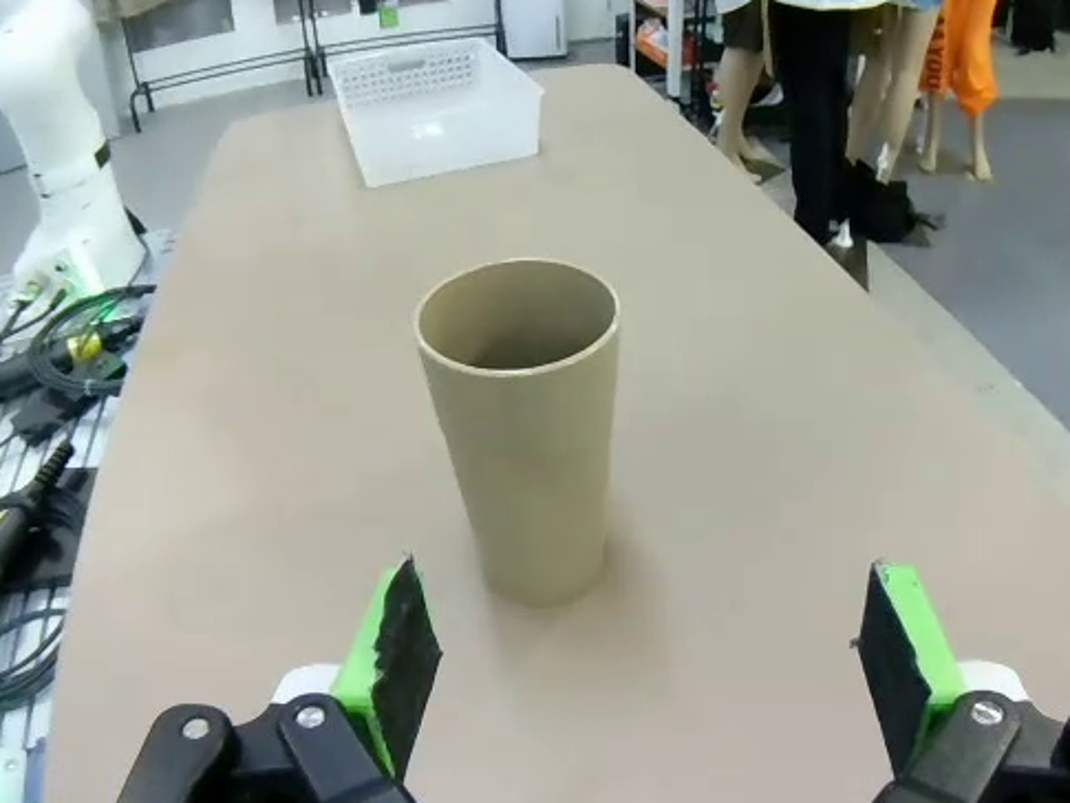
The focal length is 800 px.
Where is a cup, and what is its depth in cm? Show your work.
Position in the image: (521, 426)
Opposite edges: (439, 427), (609, 435)
Size in pixels = sqrt((609 - 439)^2 + (435 - 427)^2) = 170 px
Real size ≈ 7.2 cm
Distance = focal length * real size / size in pixels = 800 * 7.2 / 170 = 33.9 cm
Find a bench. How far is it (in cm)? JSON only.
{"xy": [815, 340], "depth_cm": 57.6}
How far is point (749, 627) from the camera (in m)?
0.38
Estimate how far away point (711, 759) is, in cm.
32.1
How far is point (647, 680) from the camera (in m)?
0.36
